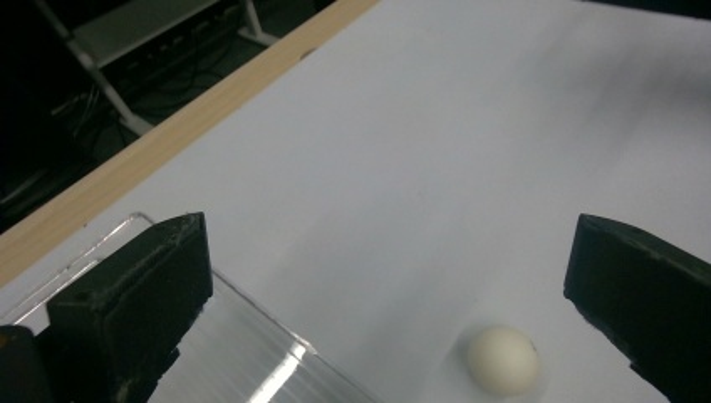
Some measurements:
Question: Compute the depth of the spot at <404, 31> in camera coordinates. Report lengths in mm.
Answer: about 493 mm

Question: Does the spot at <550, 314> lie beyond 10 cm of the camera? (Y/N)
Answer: Y

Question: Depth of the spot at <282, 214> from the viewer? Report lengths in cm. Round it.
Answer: about 33 cm

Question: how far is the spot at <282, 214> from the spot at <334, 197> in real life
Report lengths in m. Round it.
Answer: about 0.05 m

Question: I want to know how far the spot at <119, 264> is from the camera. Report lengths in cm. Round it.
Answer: about 6 cm

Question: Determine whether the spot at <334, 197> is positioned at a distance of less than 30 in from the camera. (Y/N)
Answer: Y

